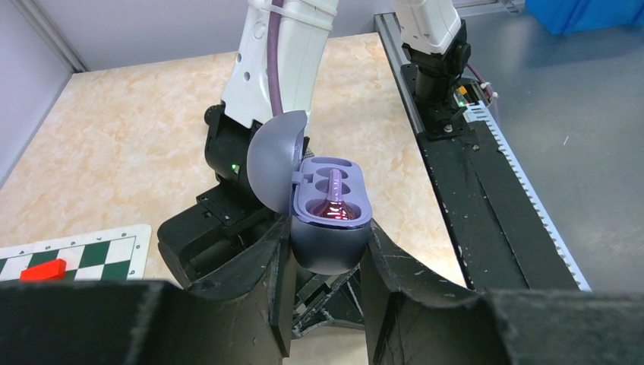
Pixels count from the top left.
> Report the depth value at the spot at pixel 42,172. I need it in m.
Somewhere near 0.567 m.
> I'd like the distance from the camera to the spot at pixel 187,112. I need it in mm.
About 628 mm.
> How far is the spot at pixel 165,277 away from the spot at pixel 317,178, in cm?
39.2 cm
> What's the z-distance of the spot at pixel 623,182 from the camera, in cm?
I'd say 44.6 cm.
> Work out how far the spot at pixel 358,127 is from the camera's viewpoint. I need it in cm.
The depth is 56.2 cm.
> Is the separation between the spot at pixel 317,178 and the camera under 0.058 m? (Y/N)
N.
